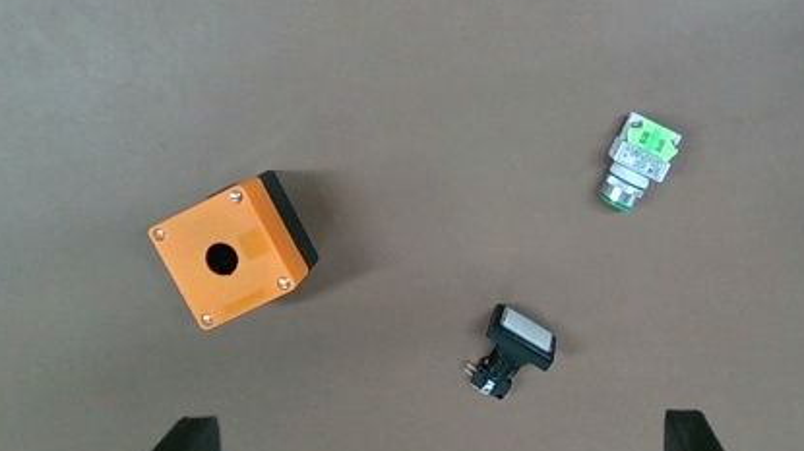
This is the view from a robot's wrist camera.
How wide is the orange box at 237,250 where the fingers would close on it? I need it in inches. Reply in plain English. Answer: The span of the orange box at 237,250 from edge to edge is 3in.
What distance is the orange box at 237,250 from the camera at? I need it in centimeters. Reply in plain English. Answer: Seen from the camera, the orange box at 237,250 lies at a depth of 48cm.
